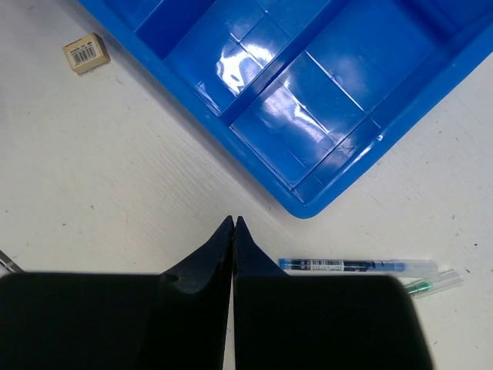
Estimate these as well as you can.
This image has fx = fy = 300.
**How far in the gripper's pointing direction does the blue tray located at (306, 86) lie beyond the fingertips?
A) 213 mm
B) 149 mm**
B) 149 mm

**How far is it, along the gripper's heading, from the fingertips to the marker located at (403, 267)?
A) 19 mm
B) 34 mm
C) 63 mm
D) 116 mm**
B) 34 mm

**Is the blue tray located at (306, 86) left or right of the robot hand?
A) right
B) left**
A) right

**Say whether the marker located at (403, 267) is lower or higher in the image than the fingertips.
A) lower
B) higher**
A) lower

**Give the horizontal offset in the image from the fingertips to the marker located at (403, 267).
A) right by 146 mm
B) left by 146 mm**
A) right by 146 mm

